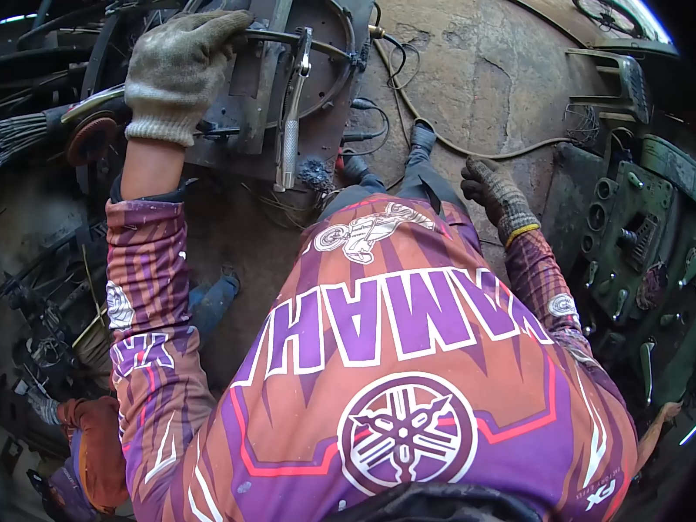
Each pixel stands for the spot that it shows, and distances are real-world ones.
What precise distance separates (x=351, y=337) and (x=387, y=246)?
3.70 inches

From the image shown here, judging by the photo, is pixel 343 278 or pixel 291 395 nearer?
pixel 291 395

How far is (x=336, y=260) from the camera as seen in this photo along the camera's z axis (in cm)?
25.2

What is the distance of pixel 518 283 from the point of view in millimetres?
347

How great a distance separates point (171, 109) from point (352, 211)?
224 mm

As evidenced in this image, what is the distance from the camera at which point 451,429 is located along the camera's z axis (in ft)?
0.441

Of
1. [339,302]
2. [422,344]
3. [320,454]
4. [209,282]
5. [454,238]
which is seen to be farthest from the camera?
[209,282]

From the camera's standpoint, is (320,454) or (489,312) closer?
(320,454)

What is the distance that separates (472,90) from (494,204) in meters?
0.940

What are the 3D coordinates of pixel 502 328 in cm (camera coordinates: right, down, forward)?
(12.3, 5.1, 18.0)

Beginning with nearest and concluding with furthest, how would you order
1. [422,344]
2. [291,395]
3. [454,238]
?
[291,395] < [422,344] < [454,238]

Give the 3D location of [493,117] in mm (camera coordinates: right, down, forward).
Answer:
(695, -673, 991)

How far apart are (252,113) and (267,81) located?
0.150 feet

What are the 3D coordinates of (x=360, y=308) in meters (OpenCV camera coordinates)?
(0.010, 0.039, 0.220)

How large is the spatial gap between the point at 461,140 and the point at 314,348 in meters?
1.205

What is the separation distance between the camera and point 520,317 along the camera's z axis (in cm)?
20.2

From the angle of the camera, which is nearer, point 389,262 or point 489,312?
point 489,312

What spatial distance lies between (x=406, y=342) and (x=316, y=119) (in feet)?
0.950

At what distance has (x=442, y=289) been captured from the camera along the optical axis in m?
0.218

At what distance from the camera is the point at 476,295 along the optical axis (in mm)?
207

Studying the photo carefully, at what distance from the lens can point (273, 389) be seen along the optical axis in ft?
0.548

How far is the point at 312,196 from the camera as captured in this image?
4.161ft

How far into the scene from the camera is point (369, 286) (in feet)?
0.759
